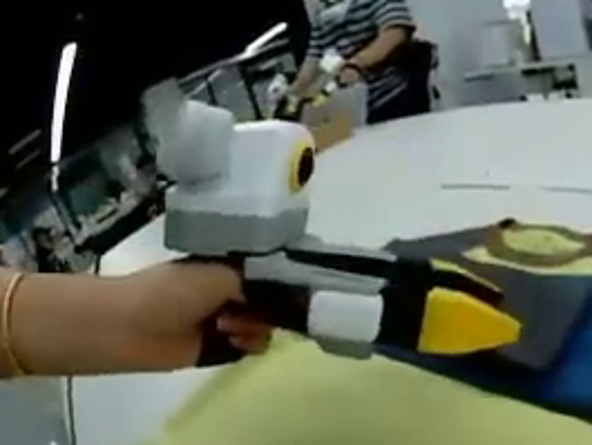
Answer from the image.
Distance to point (338, 195) exceeds distance to point (573, 247) by how much? 19.5 in
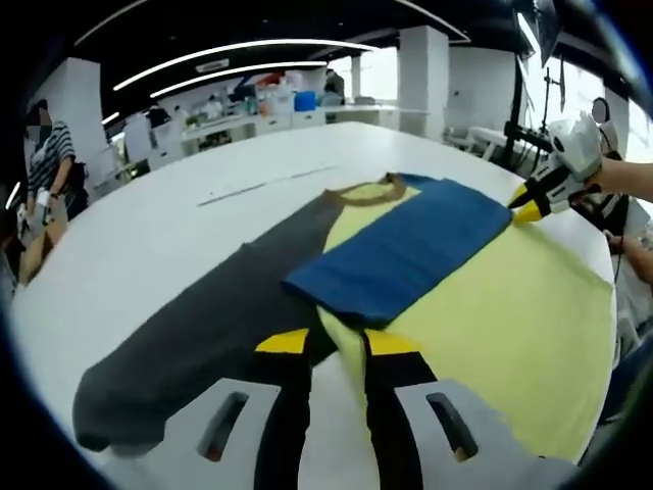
Distance to the brown collar at (372, 187) exceeds distance to the blue sleeve at (408, 250) by how much? 4.1 in
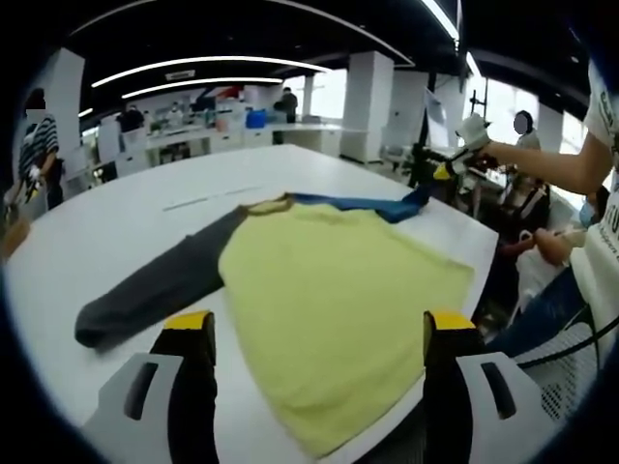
Distance to the blue sleeve at (363, 205) exceeds distance to the grey sleeve at (155, 290) by how much? 11.0 in
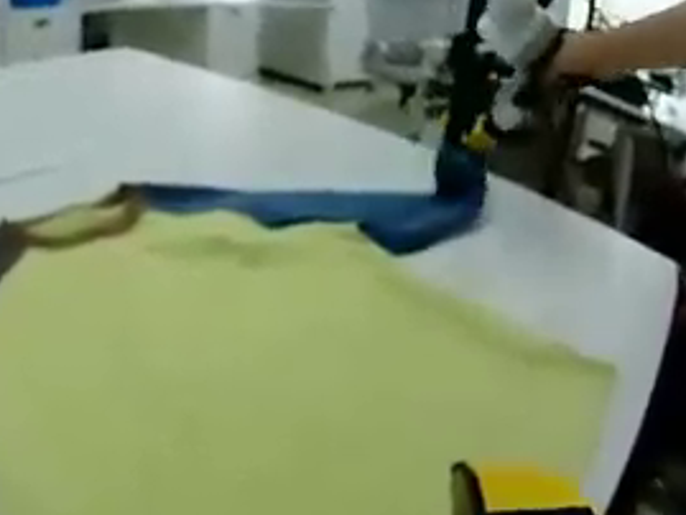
Distance to the shirt at (248, 406) exceeds distance to point (187, 472) by how much? 1.9 in
